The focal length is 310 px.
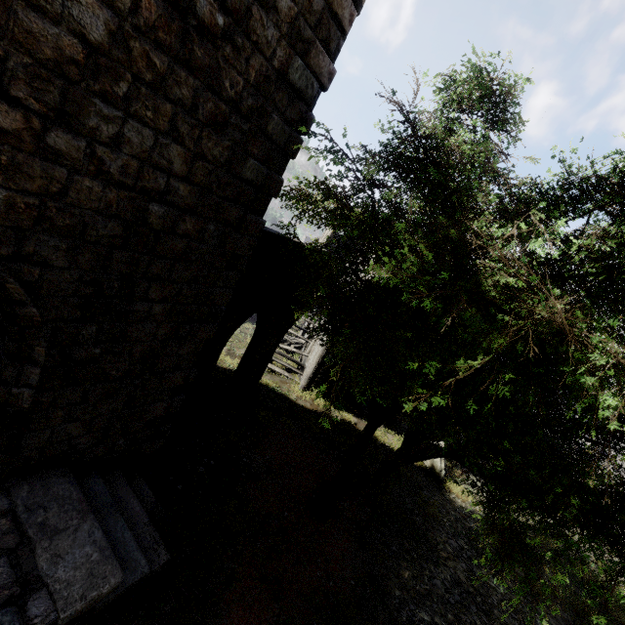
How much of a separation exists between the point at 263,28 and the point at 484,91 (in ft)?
14.0

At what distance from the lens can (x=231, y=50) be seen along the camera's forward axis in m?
4.18

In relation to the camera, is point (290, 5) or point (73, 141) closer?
point (73, 141)

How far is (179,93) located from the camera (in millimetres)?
3988

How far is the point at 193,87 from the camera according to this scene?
4078 mm

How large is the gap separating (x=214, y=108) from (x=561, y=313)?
4954mm

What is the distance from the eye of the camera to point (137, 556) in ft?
17.6

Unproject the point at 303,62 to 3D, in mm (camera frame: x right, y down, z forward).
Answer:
(-150, -4061, 5066)

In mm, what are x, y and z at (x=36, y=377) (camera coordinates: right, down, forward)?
(-3973, 935, 4500)

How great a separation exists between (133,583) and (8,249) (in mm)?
5399

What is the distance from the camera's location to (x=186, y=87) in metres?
4.01

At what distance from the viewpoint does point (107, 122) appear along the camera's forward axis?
361 cm

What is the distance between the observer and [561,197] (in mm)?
5453

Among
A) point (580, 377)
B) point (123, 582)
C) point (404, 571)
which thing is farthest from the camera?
point (404, 571)

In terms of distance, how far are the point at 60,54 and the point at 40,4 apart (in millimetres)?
347

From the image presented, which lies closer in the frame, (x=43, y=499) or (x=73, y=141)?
(x=73, y=141)

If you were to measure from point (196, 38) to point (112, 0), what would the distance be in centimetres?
93

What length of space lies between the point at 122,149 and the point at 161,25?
1417 millimetres

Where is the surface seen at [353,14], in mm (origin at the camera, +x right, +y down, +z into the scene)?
(678, -4990, 5227)

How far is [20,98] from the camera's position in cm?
301

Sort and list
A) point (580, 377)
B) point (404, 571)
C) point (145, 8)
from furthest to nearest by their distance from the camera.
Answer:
1. point (404, 571)
2. point (145, 8)
3. point (580, 377)

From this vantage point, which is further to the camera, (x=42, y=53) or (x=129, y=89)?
(x=129, y=89)

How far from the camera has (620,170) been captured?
4629 mm
